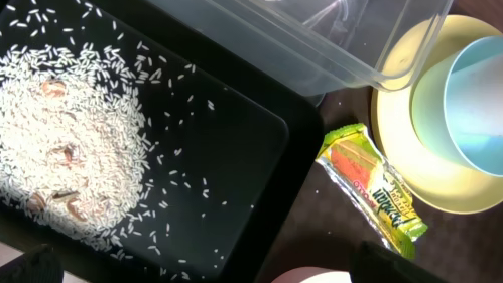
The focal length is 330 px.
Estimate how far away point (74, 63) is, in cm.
25.4
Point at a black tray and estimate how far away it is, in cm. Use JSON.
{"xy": [251, 142], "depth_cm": 28.1}
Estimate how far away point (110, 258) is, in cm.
25.4
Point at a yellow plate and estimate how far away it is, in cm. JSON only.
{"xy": [455, 188], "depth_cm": 31.7}
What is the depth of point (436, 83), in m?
0.284
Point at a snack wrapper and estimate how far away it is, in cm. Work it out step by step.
Location: (358, 168)
Opposite edges: (357, 207), (397, 173)
Size in the image = √((397 − 357)² + (207 − 173)²) = 52 px
Real size ≈ 4.8 cm
Depth = focal length × real size / size in the image = 330 × 4.8 / 52 = 30.5 cm
